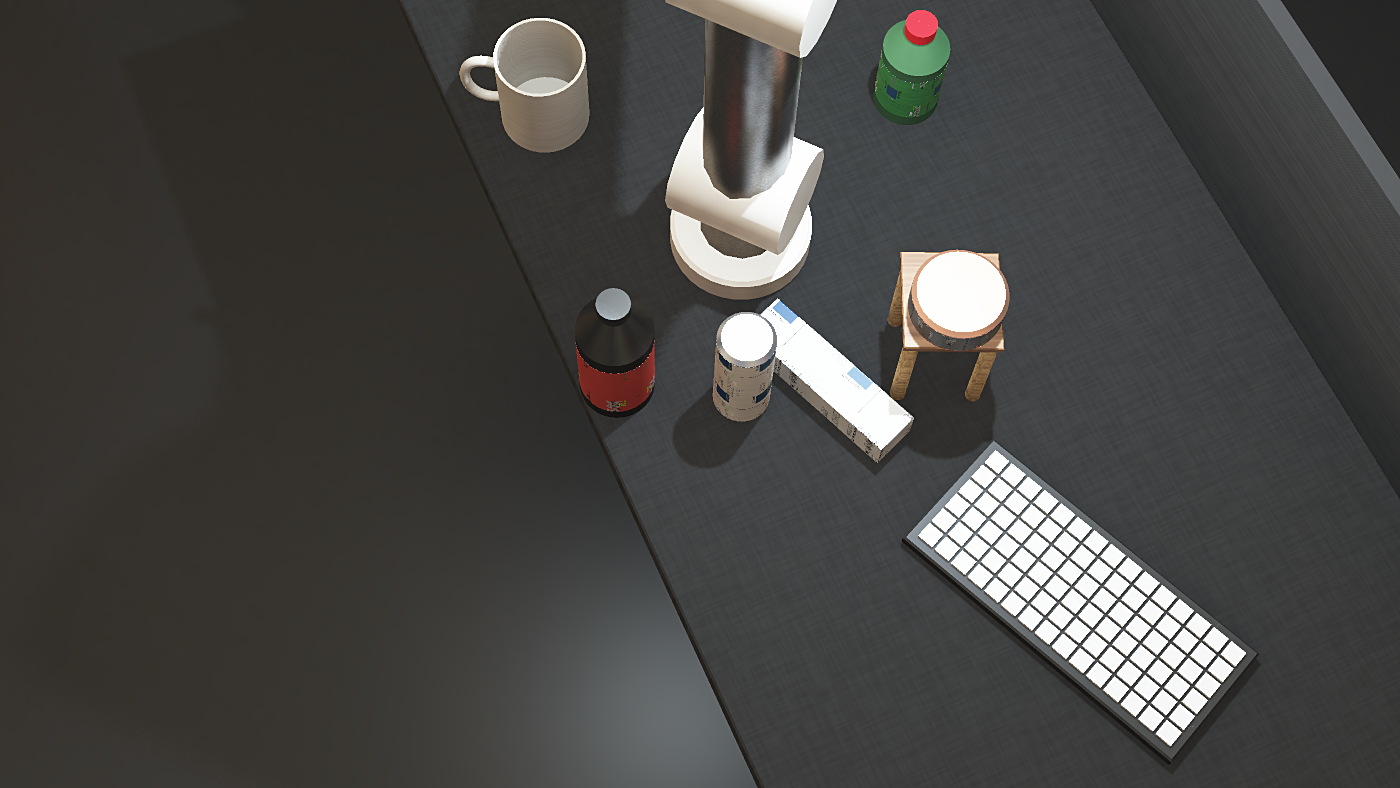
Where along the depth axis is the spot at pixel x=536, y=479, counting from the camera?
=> 2.47 m.
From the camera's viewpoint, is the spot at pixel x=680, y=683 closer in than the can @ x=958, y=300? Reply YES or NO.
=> NO.
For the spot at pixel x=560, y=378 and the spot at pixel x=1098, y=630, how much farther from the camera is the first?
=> 0.84 m.
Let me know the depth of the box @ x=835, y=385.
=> 1.75 m.
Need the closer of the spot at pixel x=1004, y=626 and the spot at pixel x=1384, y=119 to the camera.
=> The spot at pixel x=1004, y=626.
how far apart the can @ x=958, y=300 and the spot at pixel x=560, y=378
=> 0.97 m.
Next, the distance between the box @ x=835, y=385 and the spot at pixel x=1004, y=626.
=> 0.26 m.
